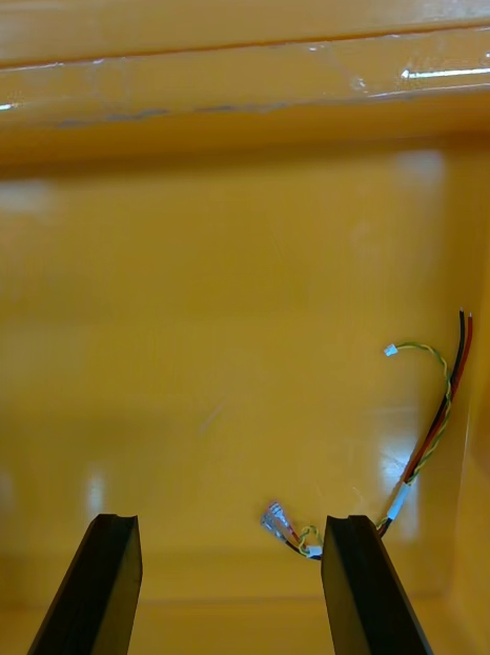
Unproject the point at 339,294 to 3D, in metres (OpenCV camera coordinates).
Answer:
(0.046, -0.016, 0.203)

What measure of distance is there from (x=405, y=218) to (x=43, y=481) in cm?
23.9

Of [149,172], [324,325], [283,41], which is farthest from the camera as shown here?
[324,325]

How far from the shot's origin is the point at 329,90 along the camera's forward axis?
0.118 m

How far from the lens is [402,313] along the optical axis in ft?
0.675

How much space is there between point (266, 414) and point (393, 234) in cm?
11.0

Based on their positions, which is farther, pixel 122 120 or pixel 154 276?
pixel 154 276

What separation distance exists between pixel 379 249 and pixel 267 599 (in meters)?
0.222

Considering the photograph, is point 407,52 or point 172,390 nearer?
point 407,52

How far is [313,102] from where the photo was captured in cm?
12.2

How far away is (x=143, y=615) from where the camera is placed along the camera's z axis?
25.6 cm

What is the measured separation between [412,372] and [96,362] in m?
0.163

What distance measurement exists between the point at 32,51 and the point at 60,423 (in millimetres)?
175

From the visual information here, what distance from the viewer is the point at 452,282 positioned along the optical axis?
0.201 m

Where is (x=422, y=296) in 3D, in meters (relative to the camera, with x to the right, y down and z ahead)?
(0.086, -0.015, 0.203)

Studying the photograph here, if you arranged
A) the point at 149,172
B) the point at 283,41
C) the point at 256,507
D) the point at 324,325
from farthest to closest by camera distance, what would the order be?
the point at 256,507, the point at 324,325, the point at 149,172, the point at 283,41

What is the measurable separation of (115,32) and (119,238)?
0.304 feet

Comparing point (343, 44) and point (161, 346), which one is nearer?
point (343, 44)

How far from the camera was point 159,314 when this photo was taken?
0.205 meters

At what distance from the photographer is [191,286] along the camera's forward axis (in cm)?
20.1

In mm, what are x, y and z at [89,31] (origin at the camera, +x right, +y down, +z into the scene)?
(-43, -83, 113)

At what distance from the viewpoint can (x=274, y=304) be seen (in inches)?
8.03

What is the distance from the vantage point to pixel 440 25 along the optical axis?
0.114 m
